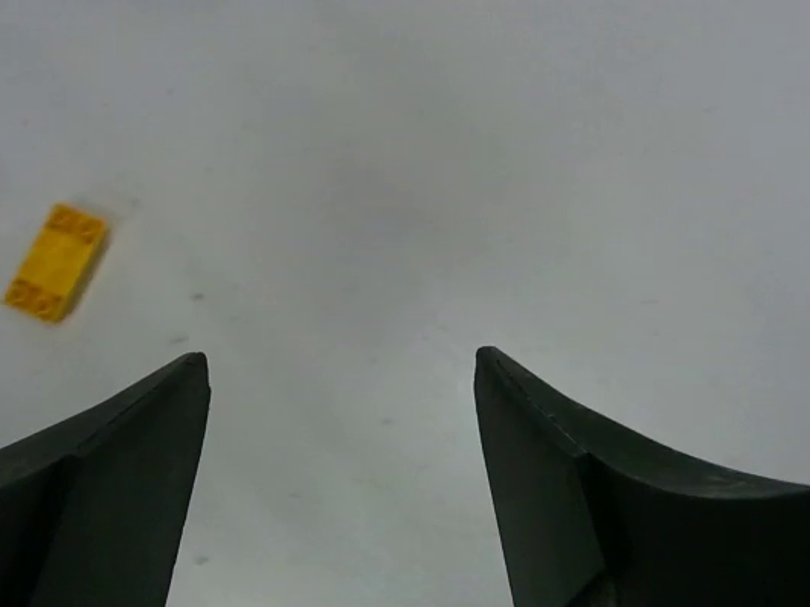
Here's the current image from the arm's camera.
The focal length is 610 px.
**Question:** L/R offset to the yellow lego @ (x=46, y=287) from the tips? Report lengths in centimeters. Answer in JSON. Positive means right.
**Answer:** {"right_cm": -16.5}

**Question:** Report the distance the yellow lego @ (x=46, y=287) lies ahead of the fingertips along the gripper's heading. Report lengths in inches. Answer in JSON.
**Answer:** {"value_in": 5.0}

